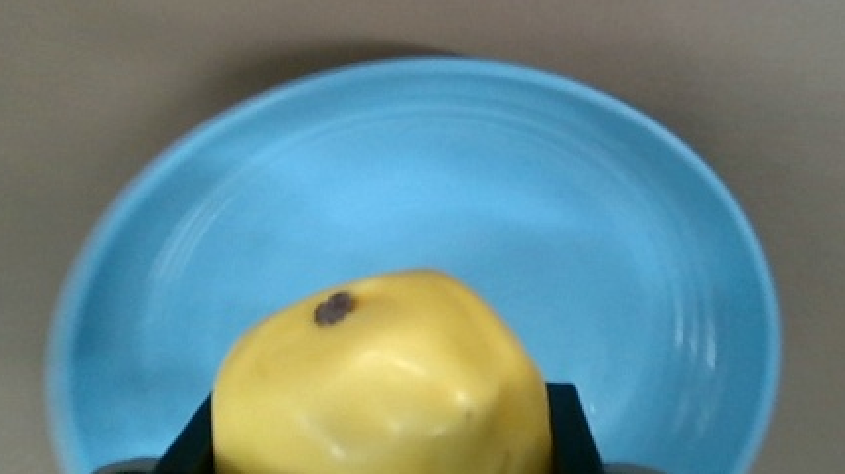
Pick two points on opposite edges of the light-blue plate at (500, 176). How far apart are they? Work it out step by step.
True span ≈ 18.6 cm
Edges: (77, 260), (775, 299)
Span in the image = √((775 - 77)² + (299 - 260)²) = 699 px
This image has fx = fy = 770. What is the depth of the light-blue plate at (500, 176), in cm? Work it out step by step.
Distance from the camera = focal length × true span / span in the image = 770 × 18.6 / 699 = 20.5 cm
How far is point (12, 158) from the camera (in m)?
0.204
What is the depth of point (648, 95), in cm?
21.4
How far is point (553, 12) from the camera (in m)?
0.204
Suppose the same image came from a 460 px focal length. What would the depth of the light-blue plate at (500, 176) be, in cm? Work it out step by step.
Distance from the camera = focal length × true span / span in the image = 460 × 18.6 / 699 = 12.2 cm
